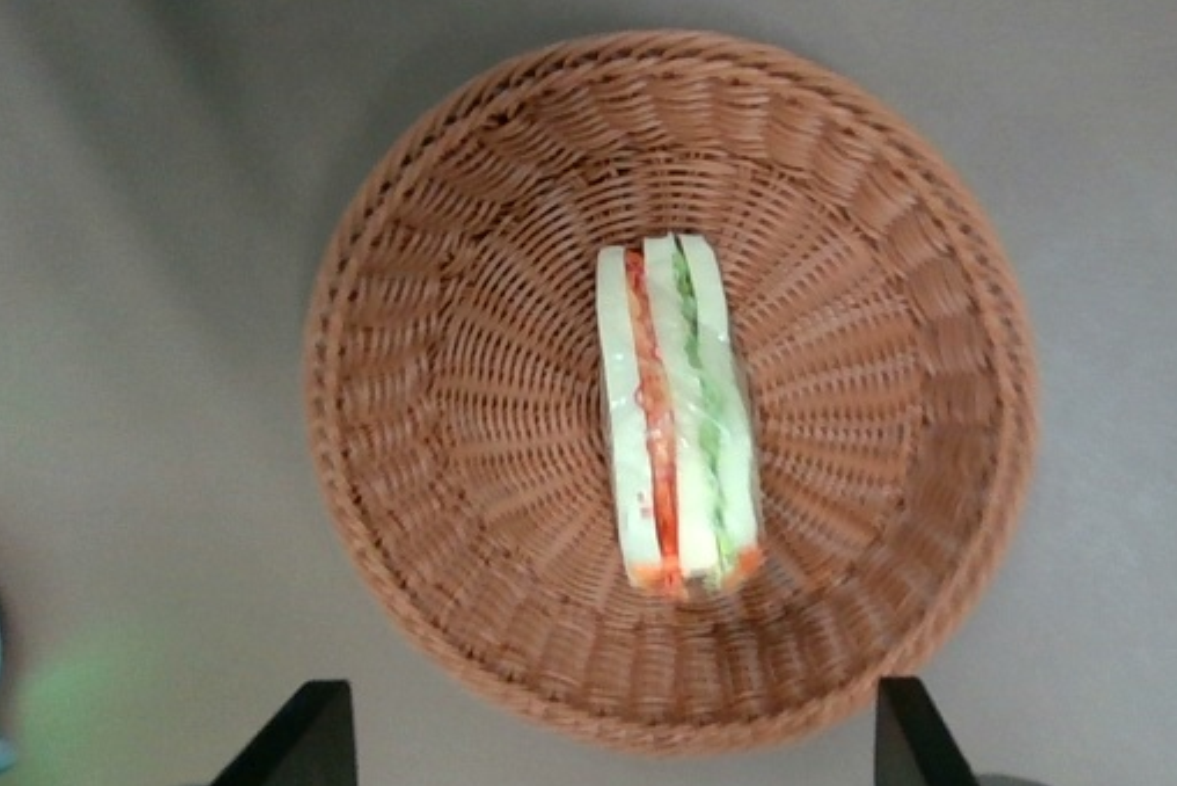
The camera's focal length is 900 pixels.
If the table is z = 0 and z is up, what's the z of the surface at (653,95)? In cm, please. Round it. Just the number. 4
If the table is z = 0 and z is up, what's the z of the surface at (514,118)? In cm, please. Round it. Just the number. 5
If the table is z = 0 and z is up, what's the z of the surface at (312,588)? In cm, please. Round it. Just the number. 0
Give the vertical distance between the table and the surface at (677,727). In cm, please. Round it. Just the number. 5
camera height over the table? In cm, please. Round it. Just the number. 39
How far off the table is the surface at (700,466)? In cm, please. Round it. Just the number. 10
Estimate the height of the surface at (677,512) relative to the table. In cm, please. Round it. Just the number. 12
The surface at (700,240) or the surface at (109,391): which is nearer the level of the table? surface at (109,391)
